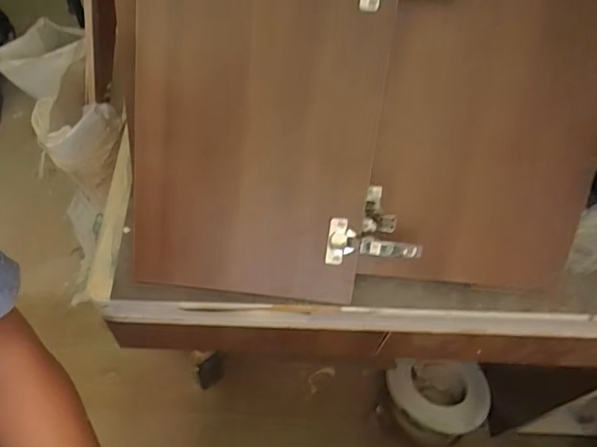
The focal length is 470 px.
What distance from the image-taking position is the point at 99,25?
0.969 meters

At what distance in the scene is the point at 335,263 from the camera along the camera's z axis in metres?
0.646

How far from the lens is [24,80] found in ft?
3.785

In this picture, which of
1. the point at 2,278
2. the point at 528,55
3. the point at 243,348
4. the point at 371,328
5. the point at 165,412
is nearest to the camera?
the point at 2,278

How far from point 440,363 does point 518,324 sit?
76.7 cm

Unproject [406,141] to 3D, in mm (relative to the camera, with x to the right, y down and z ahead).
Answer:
(141, -110, 667)

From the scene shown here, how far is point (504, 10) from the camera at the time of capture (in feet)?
1.935

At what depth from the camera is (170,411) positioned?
1.337 m

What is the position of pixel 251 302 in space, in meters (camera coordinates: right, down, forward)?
(-0.071, 0.113, 0.660)

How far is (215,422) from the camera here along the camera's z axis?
133.2 centimetres

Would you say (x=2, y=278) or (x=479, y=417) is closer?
(x=2, y=278)

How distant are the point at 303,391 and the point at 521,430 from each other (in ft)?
1.915

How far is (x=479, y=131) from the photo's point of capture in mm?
682

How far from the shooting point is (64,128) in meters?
0.834

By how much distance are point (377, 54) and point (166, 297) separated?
1.394 feet

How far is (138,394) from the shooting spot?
1.343 m

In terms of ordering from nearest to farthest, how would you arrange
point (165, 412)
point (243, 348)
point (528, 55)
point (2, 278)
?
point (2, 278)
point (528, 55)
point (243, 348)
point (165, 412)

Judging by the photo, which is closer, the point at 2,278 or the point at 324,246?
the point at 2,278

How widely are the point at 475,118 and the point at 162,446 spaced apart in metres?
1.176

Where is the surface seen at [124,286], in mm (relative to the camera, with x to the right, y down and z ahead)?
(-250, 91, 641)

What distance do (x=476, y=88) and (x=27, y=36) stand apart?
1.088m

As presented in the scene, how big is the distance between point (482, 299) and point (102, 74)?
955 mm

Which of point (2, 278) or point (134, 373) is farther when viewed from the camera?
point (134, 373)
